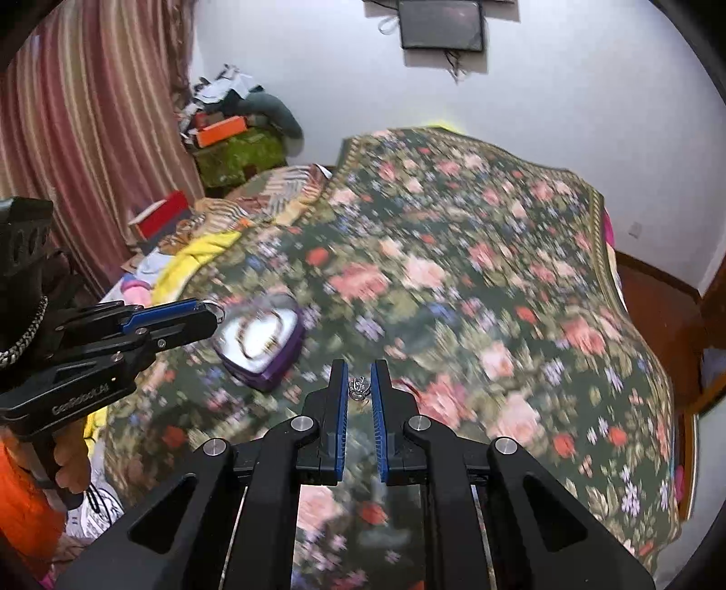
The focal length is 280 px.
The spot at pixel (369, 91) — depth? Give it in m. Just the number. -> 1.212
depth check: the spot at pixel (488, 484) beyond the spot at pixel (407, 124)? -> Nope.
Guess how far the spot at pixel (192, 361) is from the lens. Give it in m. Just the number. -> 0.268
